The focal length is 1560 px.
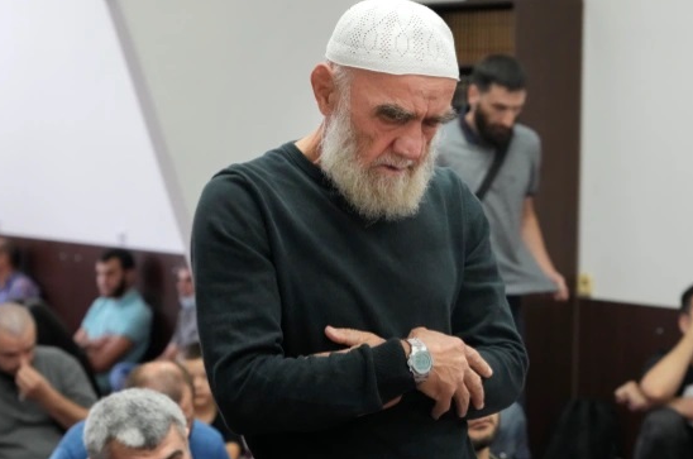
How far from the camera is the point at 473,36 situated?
6.61 m

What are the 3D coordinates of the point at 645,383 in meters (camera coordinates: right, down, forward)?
(1.11, 0.57, 5.78)

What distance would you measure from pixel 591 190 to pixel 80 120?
3.53m

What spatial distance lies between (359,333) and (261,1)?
3.77 meters

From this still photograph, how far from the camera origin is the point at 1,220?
31.9 ft

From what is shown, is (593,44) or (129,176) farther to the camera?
(129,176)

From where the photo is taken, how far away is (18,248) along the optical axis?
30.9 feet

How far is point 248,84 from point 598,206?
1.73 m

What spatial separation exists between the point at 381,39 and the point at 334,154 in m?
0.16

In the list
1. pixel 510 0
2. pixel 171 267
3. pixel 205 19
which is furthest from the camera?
pixel 171 267

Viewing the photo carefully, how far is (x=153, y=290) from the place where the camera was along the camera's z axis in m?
8.28

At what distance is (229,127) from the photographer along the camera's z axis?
5517 millimetres

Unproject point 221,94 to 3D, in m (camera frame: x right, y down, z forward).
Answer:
(-0.44, -0.48, 5.50)

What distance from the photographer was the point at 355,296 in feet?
6.52

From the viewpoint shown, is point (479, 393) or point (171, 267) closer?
point (479, 393)

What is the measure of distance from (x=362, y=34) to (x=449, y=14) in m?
4.70

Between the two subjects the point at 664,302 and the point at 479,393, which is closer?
the point at 479,393

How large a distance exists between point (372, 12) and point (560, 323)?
4.68 m

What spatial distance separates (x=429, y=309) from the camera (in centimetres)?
203

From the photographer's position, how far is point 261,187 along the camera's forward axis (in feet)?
6.52

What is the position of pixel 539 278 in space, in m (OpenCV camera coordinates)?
(0.69, 0.18, 5.61)

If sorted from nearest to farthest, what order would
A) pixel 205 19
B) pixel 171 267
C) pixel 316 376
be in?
1. pixel 316 376
2. pixel 205 19
3. pixel 171 267

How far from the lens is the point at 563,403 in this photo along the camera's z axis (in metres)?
6.62
